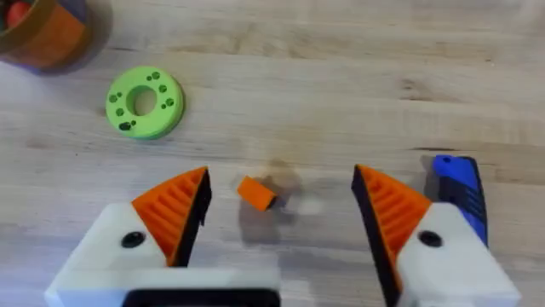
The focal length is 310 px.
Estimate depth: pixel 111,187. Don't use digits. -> thirty-seven centimetres
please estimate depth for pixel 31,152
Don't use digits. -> thirty-eight centimetres
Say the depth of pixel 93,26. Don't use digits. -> forty centimetres
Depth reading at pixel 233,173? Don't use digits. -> thirty-seven centimetres
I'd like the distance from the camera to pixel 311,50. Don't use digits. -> thirty-nine centimetres
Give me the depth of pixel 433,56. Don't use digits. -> thirty-eight centimetres
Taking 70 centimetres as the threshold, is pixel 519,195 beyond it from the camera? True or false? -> false
